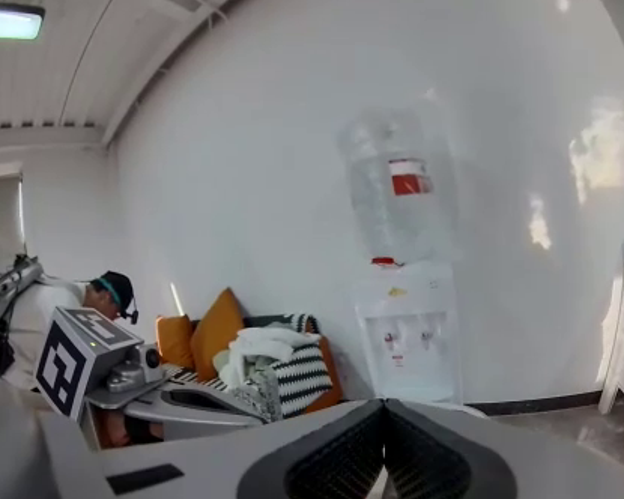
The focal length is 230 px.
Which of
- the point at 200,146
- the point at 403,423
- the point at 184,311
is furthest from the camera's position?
the point at 184,311

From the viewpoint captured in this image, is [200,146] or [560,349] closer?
[560,349]

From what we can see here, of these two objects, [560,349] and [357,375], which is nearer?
[560,349]

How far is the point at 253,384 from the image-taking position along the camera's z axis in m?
0.731

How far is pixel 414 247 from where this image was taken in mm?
605

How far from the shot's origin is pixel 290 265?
1.138 metres

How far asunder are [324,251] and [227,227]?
2.111 ft

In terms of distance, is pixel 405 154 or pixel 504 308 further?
pixel 504 308

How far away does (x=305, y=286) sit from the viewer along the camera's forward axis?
1108mm

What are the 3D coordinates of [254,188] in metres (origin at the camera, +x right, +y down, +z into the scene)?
(-0.296, -0.310, 1.211)

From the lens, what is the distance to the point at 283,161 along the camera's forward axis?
3.607 ft

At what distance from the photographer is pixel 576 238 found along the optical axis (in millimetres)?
467

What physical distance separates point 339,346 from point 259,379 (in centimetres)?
44.2

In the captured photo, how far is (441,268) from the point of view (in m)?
0.544

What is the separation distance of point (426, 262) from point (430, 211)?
152mm

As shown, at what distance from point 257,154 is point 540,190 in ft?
4.123

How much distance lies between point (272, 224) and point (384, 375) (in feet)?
2.804

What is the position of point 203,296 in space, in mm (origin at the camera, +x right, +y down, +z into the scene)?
(-766, 306, 1594)

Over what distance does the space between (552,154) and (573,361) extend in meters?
0.868

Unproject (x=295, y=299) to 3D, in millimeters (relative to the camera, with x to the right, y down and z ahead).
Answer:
(-88, 251, 1155)

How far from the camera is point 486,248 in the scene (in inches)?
26.32

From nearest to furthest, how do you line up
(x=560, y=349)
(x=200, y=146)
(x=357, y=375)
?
(x=560, y=349)
(x=357, y=375)
(x=200, y=146)

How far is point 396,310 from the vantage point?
0.575 metres
